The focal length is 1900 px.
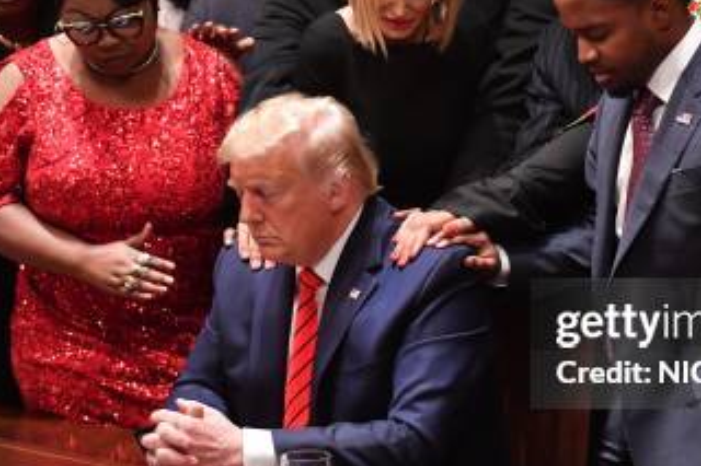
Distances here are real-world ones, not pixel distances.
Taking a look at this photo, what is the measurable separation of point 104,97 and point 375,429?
3.04 ft

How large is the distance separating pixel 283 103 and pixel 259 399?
45 centimetres

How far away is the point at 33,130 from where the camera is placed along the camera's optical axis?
3.32 meters

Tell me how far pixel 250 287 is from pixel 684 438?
0.71 metres

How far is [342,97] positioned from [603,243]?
639 millimetres

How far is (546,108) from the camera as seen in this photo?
320 centimetres

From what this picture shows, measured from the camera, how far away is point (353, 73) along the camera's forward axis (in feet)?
10.6

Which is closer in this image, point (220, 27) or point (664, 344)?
point (664, 344)

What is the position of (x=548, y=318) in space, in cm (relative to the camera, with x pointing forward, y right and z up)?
(301, 31, -14)

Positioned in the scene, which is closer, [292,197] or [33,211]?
[292,197]

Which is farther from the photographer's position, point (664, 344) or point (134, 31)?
point (134, 31)

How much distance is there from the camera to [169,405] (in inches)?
113

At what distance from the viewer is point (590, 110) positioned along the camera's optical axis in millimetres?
3130

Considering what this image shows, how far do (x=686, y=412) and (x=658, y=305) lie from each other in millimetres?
160

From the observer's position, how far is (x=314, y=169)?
2836mm

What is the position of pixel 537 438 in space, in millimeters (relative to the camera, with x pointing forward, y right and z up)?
(3146, 310, -341)

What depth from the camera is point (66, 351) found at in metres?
3.36

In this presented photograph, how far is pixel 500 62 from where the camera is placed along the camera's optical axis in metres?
3.33

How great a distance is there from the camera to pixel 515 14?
341 centimetres

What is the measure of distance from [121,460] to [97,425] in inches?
16.6

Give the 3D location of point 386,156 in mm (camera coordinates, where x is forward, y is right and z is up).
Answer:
(3254, 62, 131)
